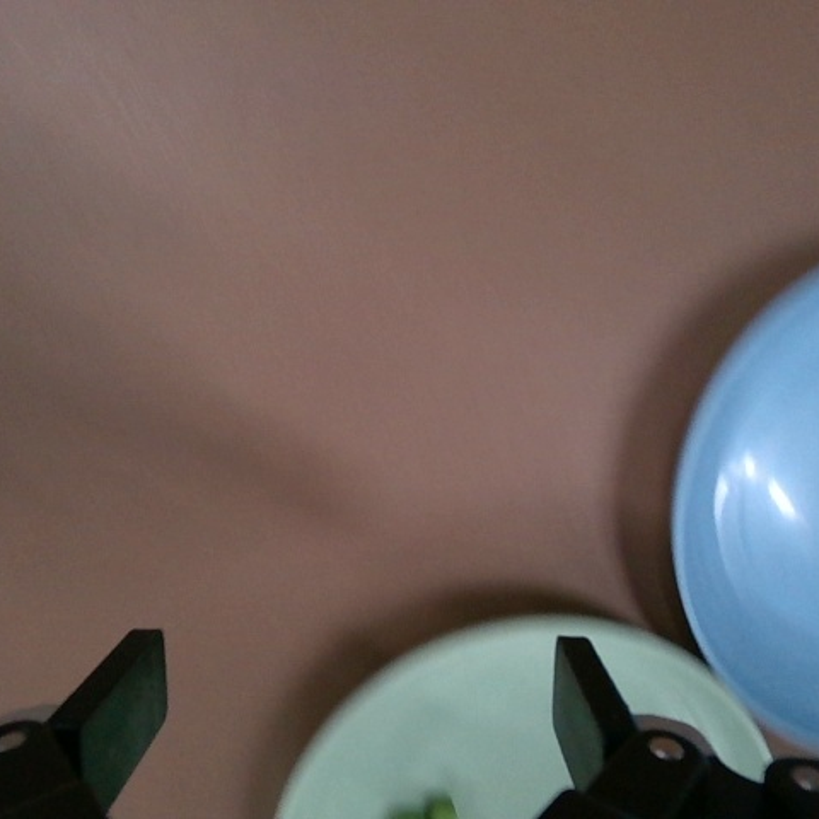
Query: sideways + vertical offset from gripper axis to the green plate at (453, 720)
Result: Right by 1.2 inches / down by 2.6 inches.
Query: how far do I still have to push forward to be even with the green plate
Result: Roughly 3.5 inches.
